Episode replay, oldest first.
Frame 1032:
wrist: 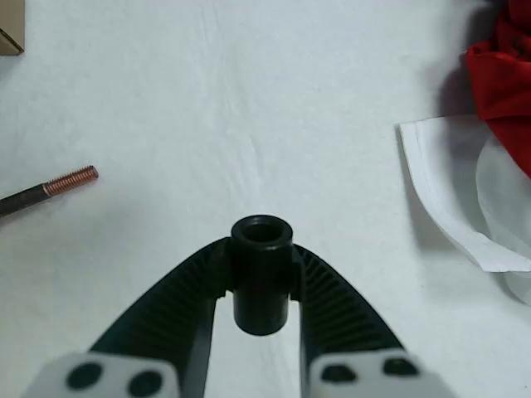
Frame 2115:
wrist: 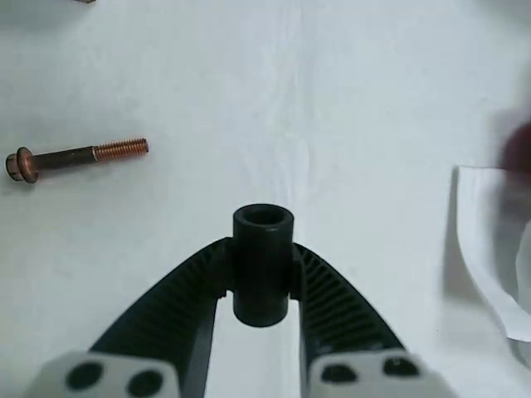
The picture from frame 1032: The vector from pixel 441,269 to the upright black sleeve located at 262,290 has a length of 16.5 cm.
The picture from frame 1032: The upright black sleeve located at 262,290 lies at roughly 12.7 cm from the camera.
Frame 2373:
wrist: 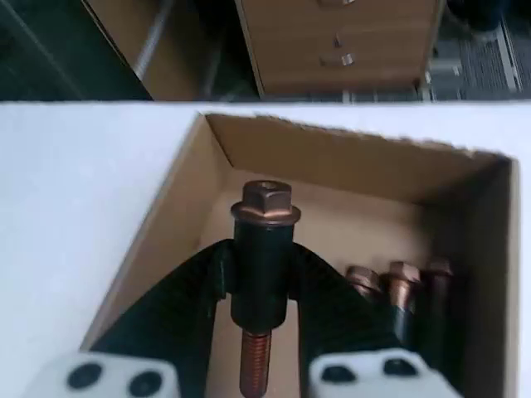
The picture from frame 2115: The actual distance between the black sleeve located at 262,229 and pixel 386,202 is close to 14.7 cm.
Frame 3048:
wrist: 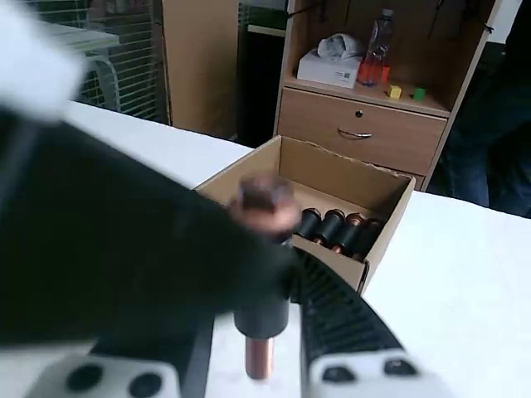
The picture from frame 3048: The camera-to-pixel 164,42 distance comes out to 109.0 cm.
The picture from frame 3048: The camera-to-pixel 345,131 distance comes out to 118.1 cm.
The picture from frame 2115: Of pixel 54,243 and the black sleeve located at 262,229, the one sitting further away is pixel 54,243.
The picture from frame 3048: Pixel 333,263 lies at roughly 26.5 cm from the camera.
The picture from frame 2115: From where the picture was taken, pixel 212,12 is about 22.9 cm away.
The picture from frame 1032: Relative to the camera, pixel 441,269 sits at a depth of 24.5 cm.
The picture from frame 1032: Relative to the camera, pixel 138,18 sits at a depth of 24.4 cm.
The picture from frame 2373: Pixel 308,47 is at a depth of 109.0 cm.
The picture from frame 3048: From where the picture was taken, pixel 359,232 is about 34.1 cm away.
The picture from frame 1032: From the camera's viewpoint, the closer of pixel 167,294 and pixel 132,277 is pixel 167,294.
